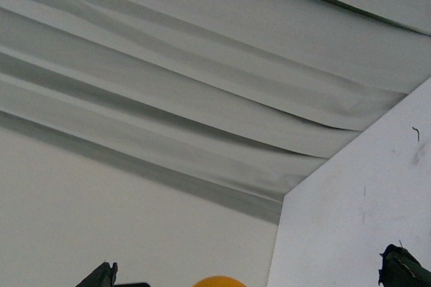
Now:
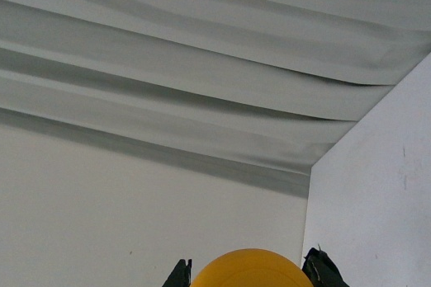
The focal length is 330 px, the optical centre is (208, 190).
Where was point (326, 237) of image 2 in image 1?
[292, 261]
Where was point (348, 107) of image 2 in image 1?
[321, 146]
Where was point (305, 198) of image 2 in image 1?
[276, 223]
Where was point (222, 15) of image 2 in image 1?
[218, 54]
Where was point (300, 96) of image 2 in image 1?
[280, 131]
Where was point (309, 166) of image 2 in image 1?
[282, 194]
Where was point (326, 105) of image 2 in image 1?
[302, 141]
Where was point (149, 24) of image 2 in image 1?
[151, 53]
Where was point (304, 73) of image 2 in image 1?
[284, 112]
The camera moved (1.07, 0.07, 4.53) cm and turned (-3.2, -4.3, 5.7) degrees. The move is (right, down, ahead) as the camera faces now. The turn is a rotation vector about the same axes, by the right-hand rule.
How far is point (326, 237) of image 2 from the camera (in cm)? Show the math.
In image 1: (292, 261)
Lens distortion: small
Without the rotation = (292, 261) rotated by (3.2, 4.3, -5.7) degrees = (324, 233)
Parallax in y = 233 − 237 = -4 px, too small to triangulate
Depth ≈ 72.1 cm
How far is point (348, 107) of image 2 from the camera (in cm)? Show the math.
In image 1: (321, 146)
Lens distortion: small
Without the rotation = (321, 146) rotated by (3.2, 4.3, -5.7) degrees = (345, 113)
Parallax in y = 113 − 107 = 6 px, too small to triangulate
Depth ≈ 62.4 cm
